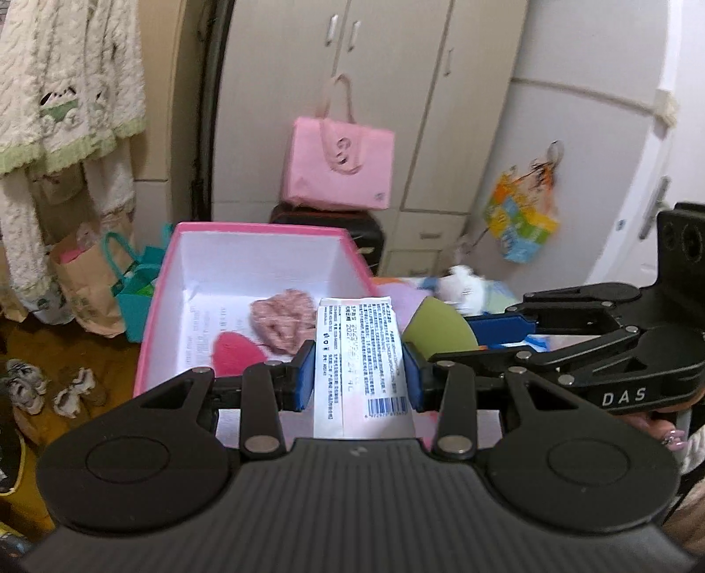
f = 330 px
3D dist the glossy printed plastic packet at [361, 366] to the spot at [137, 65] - 102.8 cm.
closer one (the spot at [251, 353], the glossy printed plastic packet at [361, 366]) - The glossy printed plastic packet at [361, 366].
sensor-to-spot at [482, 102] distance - 106.7 cm.
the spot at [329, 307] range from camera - 16.9 cm.
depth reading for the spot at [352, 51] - 84.8 cm.
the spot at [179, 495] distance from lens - 3.9 cm.
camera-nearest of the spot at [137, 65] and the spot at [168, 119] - The spot at [137, 65].
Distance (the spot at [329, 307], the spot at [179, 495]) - 13.2 cm.
